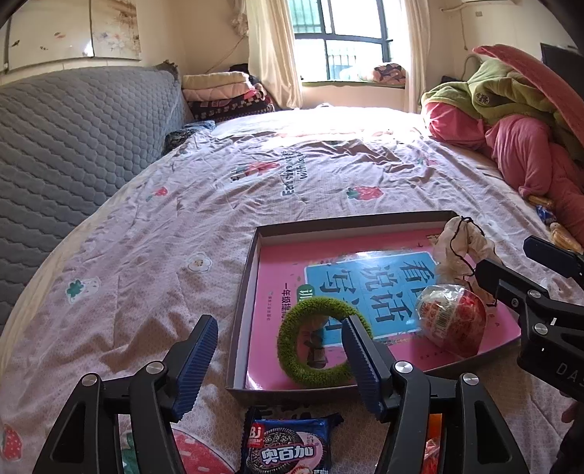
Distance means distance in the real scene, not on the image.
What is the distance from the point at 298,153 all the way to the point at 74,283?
600 millimetres

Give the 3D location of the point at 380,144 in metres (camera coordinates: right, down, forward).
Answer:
(0.266, -0.281, 0.660)

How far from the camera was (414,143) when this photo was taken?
2.251 ft

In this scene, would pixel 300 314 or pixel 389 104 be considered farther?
pixel 389 104

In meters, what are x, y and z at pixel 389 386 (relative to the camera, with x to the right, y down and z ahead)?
(0.034, 0.049, 0.066)

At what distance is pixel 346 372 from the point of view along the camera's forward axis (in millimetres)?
157

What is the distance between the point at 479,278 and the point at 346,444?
14.7cm

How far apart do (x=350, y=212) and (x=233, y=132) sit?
0.93 meters

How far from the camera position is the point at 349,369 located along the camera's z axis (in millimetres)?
158

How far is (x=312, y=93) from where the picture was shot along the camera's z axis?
2.39 metres

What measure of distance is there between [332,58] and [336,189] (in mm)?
3357

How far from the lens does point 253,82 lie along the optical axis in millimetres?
1775

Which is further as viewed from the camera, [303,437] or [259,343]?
[259,343]

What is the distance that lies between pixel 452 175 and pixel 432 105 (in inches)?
22.51

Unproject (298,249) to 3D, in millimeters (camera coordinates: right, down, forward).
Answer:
(9, 17, 325)

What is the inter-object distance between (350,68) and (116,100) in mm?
3185

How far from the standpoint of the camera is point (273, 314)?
238 millimetres

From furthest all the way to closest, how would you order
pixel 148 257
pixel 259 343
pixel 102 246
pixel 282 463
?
1. pixel 102 246
2. pixel 148 257
3. pixel 259 343
4. pixel 282 463

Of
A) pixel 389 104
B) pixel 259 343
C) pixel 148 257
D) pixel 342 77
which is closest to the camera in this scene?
pixel 259 343

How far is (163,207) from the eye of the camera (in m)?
0.46

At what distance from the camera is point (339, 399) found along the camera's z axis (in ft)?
0.49

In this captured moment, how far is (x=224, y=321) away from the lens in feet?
0.77

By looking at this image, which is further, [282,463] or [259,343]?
[259,343]
